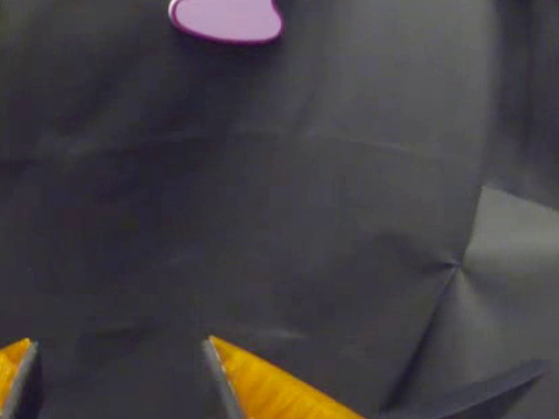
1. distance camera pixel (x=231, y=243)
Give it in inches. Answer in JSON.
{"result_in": 21.4}
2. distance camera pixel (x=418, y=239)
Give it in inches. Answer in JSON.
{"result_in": 22.8}
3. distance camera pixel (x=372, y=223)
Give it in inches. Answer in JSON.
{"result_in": 22.3}
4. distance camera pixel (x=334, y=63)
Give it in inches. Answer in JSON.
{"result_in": 19.2}
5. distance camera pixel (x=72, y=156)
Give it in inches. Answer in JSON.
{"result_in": 16.6}
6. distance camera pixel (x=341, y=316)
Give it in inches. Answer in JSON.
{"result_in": 23.8}
